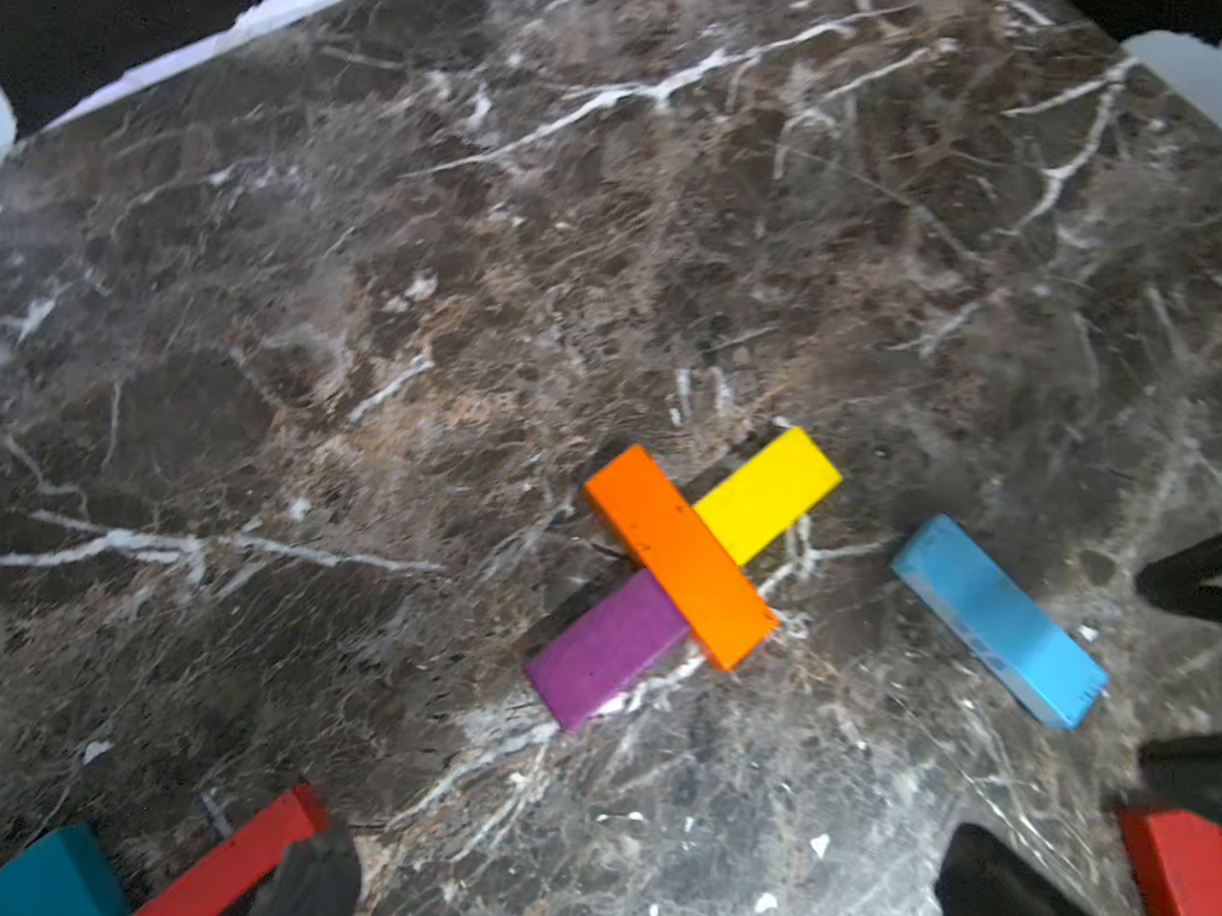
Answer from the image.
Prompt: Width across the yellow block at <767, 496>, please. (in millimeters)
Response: ~30 mm.

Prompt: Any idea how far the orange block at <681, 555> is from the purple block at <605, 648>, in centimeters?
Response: ~4.5 cm.

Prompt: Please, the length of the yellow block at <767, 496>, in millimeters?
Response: ~59 mm.

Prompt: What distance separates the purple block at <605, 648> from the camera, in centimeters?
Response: ~22.3 cm.

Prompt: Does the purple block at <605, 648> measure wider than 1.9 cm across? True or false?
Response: True.

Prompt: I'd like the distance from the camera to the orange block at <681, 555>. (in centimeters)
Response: ~23.6 cm.

